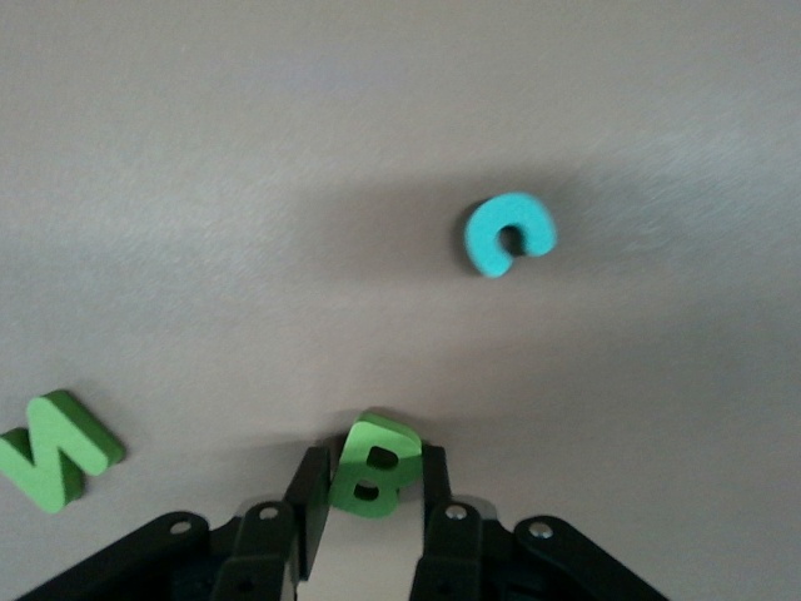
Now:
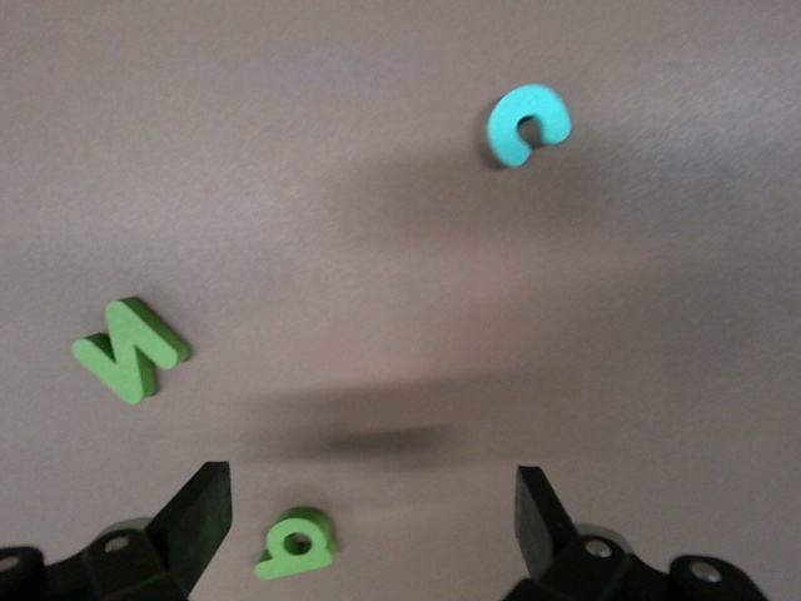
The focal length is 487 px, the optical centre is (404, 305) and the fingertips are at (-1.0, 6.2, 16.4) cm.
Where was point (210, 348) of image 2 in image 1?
[148, 450]
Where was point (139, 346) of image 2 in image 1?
[63, 448]
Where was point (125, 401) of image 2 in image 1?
[43, 509]
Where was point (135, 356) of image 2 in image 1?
[58, 459]
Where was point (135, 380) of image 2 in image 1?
[57, 485]
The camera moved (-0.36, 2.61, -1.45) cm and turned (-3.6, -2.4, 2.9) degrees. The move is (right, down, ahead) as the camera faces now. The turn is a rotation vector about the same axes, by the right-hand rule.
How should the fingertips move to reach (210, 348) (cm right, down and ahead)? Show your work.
Same point in image 1: (148, 450)
Lens distortion: small
Without the rotation = (148, 450) rotated by (3.6, 2.4, -2.9) degrees = (184, 426)
Parallax in y = 426 - 348 = 78 px
Pixels from centre = 426 - 305 = 121 px
Depth = (focal length * move down - pixels from centre * move ahead) / parallax = (487 * 2.61 - 121 * (-1.45)) / 78 = (1271.07 - (-175.45)) / 78 = 1446.52 / 78 = 18.5 cm
Right of the camera = (x - centre x) * depth / focal length = (210 - 404) * 18.5 / 487 = -7.4 cm
Down from the camera = (y - centre y) * depth / focal length = (348 - 305) * 18.5 / 487 = 1.6 cm
From the fingertips = (right, down, depth) - fingertips = (-7.4, 1.6, 18.5) - (-1.0, 6.2, 16.4) = (-6.4, -4.6, 2.1) cm
Between the fingers? no
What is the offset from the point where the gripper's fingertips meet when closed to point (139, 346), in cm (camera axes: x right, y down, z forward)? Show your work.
Same point in image 1: (63, 448)
Lens distortion: small
Without the rotation = (63, 448) rotated by (3.6, 2.4, -2.9) degrees = (104, 428)
Parallax in y = 428 - 346 = 82 px
Pixels from centre = 428 - 305 = 123 px
Depth = (focal length * move down - pixels from centre * move ahead) / parallax = (487 * 2.61 - 123 * (-1.45)) / 82 = (1271.07 - (-178.35)) / 82 = 1449.42 / 82 = 17.7 cm
Right of the camera = (x - centre x) * depth / focal length = (139 - 404) * 17.7 / 487 = -9.6 cm
Down from the camera = (y - centre y) * depth / focal length = (346 - 305) * 17.7 / 487 = 1.5 cm
From the fingertips = (right, down, depth) - fingertips = (-9.6, 1.5, 17.7) - (-1.0, 6.2, 16.4) = (-8.6, -4.7, 1.3) cm
Between the fingers? no
